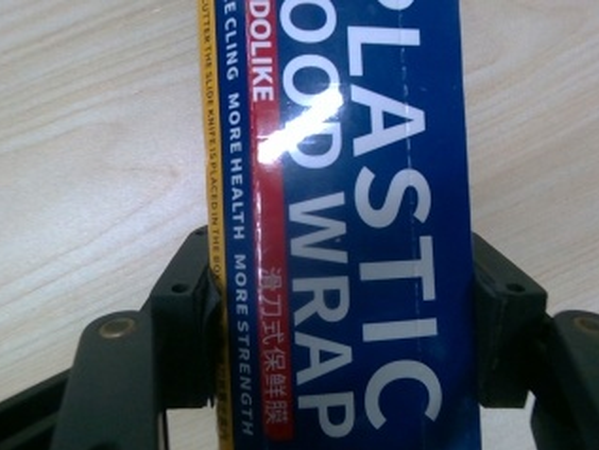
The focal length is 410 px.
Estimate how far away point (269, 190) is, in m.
0.073
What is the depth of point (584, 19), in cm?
13.6
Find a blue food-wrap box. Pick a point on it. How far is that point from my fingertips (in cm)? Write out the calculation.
Where the fingertips would meet: pixel (326, 254), depth ~ 11.4 cm
Blue food-wrap box: pixel (333, 86), depth ~ 7.5 cm
Ahead = object depth - fingertip depth = 7.5 - 11.4 = -3.9 cm
Right of the fingertips ~ -0.2 cm
Down from the fingertips ~ -3.3 cm
Total distance = sqrt(ahead**2 + right**2 + down**2) = sqrt((-3.9)**2 + (-0.2)**2 + (-3.3)**2) = 5.1 cm
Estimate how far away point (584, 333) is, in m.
0.064
